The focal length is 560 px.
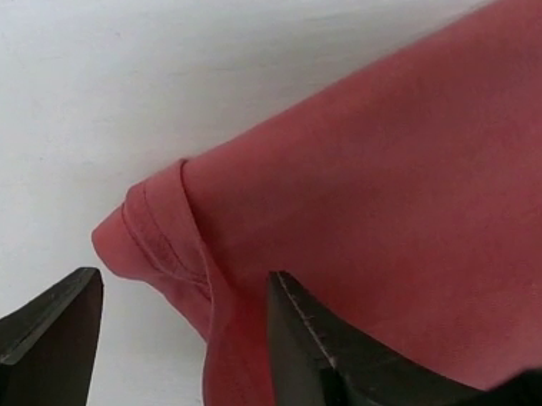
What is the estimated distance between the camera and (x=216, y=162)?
0.167 metres

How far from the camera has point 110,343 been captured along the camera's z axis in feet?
0.771

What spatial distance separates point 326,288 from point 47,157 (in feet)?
0.357

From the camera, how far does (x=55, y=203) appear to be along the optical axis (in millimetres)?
206

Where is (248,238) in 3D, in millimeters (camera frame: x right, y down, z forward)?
(-7, 11, 171)

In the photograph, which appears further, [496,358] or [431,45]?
[496,358]

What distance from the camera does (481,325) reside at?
168 mm

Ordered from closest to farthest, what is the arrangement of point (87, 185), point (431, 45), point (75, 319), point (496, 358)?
1. point (75, 319)
2. point (431, 45)
3. point (496, 358)
4. point (87, 185)

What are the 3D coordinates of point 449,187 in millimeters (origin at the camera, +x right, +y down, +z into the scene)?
(47, -4, 158)

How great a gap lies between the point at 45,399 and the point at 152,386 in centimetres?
15.5

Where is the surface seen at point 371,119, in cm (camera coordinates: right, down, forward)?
(2.6, -2.2, 15.4)

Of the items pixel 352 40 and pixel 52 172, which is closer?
pixel 352 40

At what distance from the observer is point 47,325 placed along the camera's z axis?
0.318 feet

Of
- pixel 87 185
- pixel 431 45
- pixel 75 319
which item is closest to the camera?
pixel 75 319

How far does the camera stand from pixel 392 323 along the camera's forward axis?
17.3cm

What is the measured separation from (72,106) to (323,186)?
0.089 meters

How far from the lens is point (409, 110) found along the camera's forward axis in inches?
5.99

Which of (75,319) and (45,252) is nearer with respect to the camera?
(75,319)

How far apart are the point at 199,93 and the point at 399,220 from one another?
7.1 cm

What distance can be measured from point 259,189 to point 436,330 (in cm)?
6.7

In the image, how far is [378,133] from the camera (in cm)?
15.5

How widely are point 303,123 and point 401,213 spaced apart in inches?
1.45

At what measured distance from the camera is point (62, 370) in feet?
0.345
